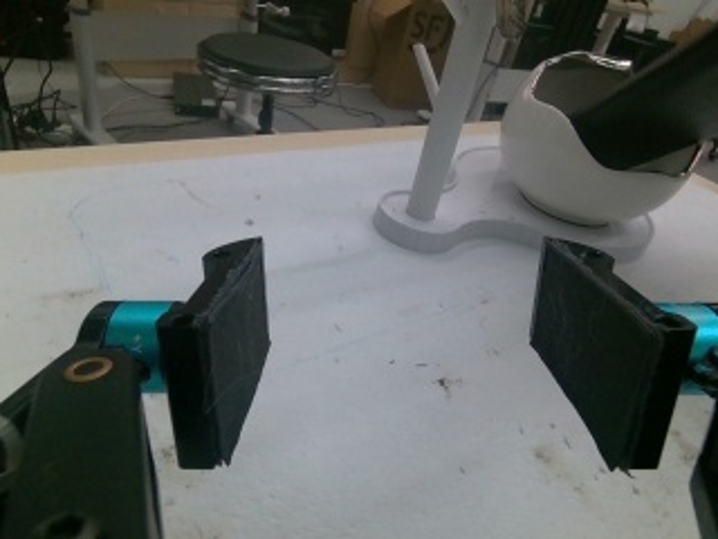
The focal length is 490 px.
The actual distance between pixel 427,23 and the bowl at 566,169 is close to 236.9 centimeters.
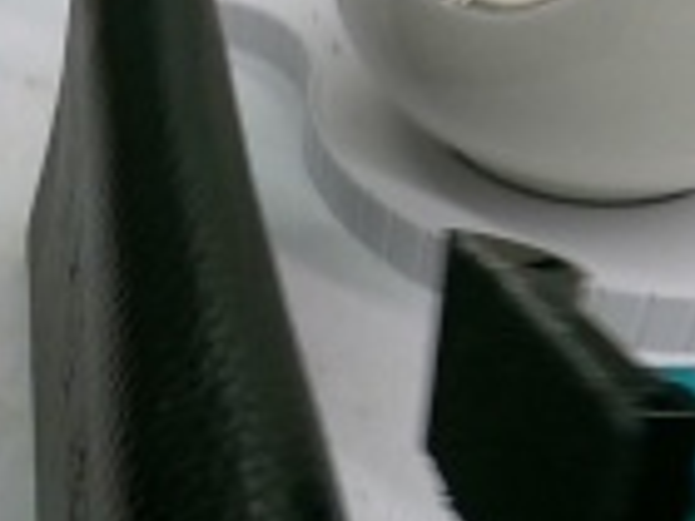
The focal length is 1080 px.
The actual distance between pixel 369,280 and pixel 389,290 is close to 0.6 centimeters.
